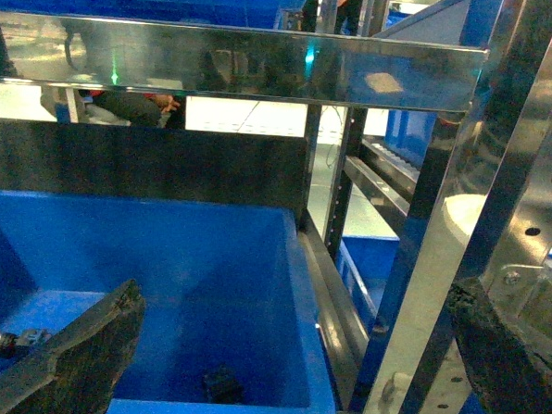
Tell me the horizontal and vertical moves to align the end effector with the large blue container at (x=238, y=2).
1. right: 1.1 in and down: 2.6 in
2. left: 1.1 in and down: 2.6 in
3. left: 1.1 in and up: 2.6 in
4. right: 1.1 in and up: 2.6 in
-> 3. left: 1.1 in and up: 2.6 in
